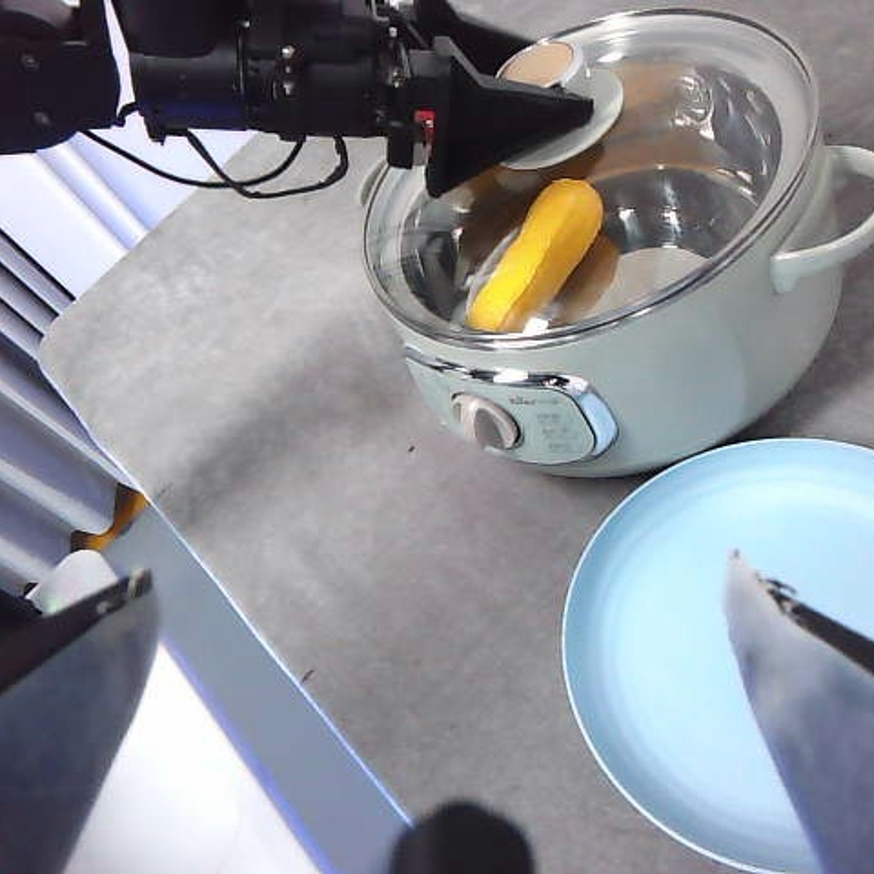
Moving straight along its axis, the tool tip reaches the level of the blue plate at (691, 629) after 8.8 inches.
Taken left-right from the claw, the corn is located 2.0 inches to the right.
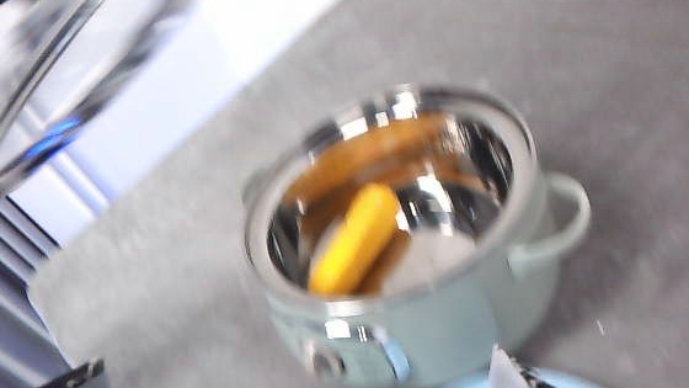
Moving straight along its axis, the tool tip reaches the level of the yellow corn at (357, 237) after 13.6 inches.
Taken left-right from the claw, the steamer at (443, 307) is located 3.7 inches to the right.
